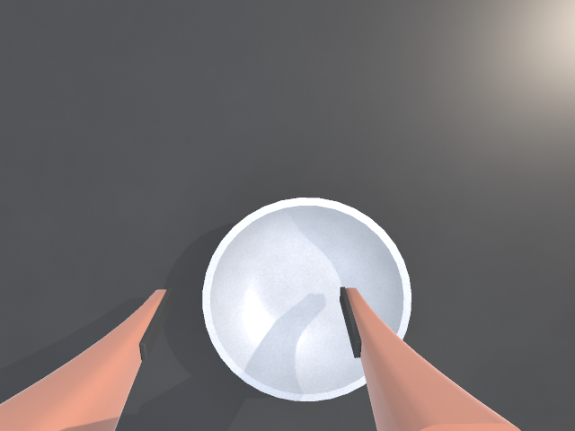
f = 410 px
How far from the bowl at column 297, row 295 is the point at column 218, row 397? I need it in cm.
6.2 cm
What's the as-the-crow-flies distance from the point at column 416, row 118 to the point at column 320, row 105? I need it in cm.
4.2 cm
From the camera, how far is the bowl at column 297, row 295? I need it in cm.
18.2 cm
How far away does the point at column 437, row 287 sit from the point where this was shot? I need it in cm.
18.5 cm
I'd like the distance from the camera to the point at column 374, row 251. I need it in cm.
16.9 cm
Give me the direct distance from the point at column 374, row 251 to the point at column 190, row 252. I need it in cm.
8.1 cm
What is the distance between the camera and the point at column 320, row 105? I need it in cm.
17.8 cm
